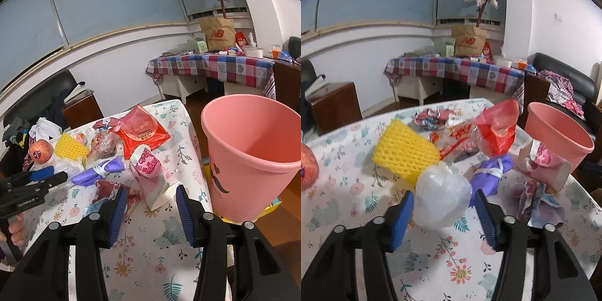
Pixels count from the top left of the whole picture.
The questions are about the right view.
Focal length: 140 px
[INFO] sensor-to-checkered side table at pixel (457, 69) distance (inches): 40
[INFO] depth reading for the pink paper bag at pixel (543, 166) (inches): 7
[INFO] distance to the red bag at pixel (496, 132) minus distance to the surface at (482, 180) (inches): 3
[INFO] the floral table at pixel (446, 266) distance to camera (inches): 4
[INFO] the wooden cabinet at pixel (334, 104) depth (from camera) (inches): 13
